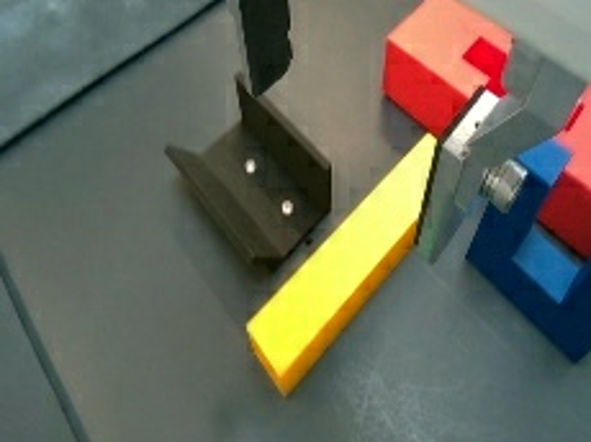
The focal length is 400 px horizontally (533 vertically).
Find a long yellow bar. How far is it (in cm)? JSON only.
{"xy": [309, 312], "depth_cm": 28.2}
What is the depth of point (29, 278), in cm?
33.8
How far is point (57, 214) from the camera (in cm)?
36.6
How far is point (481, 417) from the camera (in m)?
0.285
